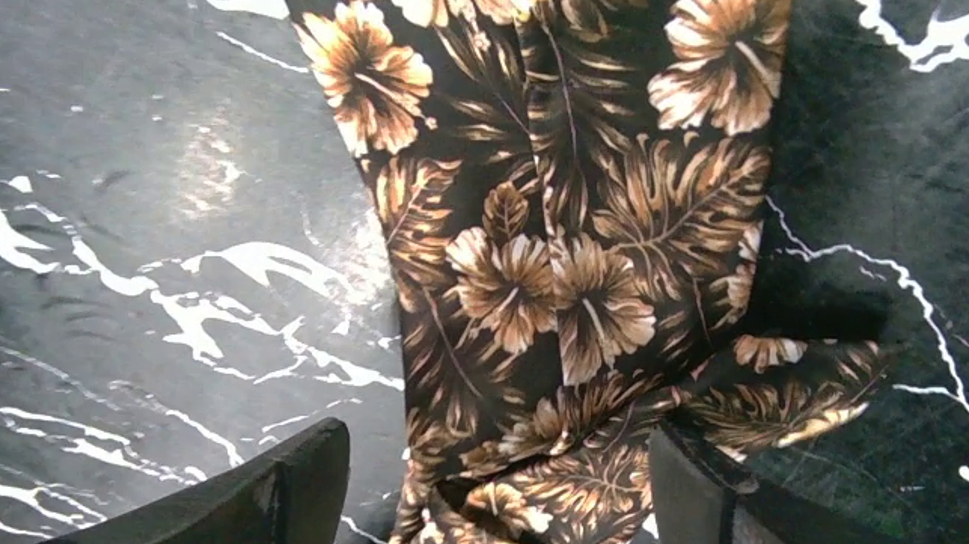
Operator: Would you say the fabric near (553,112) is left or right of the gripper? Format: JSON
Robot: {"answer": "right"}
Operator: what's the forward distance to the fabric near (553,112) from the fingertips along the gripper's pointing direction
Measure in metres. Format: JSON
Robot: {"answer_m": 0.016}
